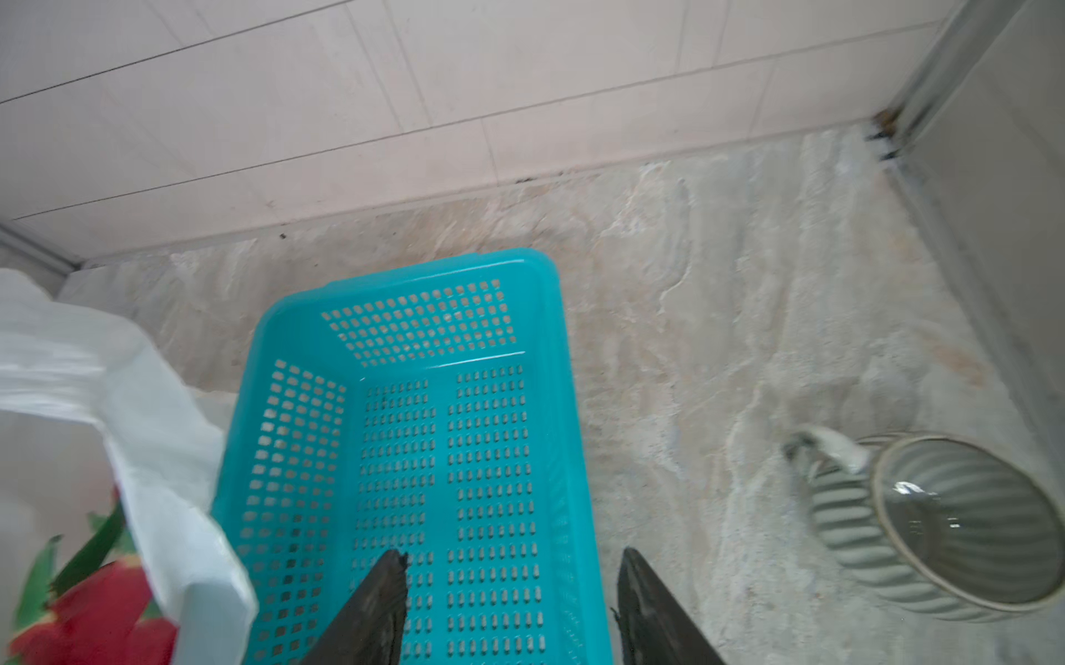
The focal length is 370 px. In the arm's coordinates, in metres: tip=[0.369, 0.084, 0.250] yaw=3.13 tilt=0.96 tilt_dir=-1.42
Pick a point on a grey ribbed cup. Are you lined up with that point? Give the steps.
Grey ribbed cup: pixel (950, 524)
Where the gripper would land if it went straight down: (567, 560)
Gap right in the picture ≈ 0.249 m
Gap up in the picture ≈ 0.018 m
Picture right, in the arm's axes = (cos(yaw), sin(yaw)) = (cos(3.13), sin(3.13)) = (-1.000, 0.012)
Picture up, in the arm's axes = (-sin(yaw), cos(yaw)) = (-0.012, -1.000)
Move = gap right * picture right + gap up * picture up = 0.249 * (-1.000, 0.012) + 0.018 * (-0.012, -1.000) = (-0.249, -0.015) m
Target = tip + move = (0.369, 0.084) + (-0.249, -0.015) = (0.120, 0.069) m
Length of the move = sqrt((-0.249)^2 + (-0.015)^2) = 0.249 m
Lined up (within 0.02 m)? 0.249 >= 0.02, so no
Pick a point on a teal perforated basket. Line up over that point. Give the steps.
Teal perforated basket: pixel (439, 270)
Where the gripper would land if it went straight down: (567, 560)
Gap right in the picture ≈ -0.090 m
Gap up in the picture ≈ 0.199 m
Picture right, in the arm's axes = (cos(yaw), sin(yaw)) = (cos(3.13), sin(3.13)) = (-1.000, 0.012)
Picture up, in the arm's axes = (-sin(yaw), cos(yaw)) = (-0.012, -1.000)
Move = gap right * picture right + gap up * picture up = -0.090 * (-1.000, 0.012) + 0.199 * (-0.012, -1.000) = (0.088, -0.200) m
Target = tip + move = (0.369, 0.084) + (0.088, -0.200) = (0.457, -0.116) m
Length of the move = sqrt(0.088^2 + (-0.200)^2) = 0.219 m
Lined up to begin with (within 0.02 m)? 0.219 >= 0.02, so no
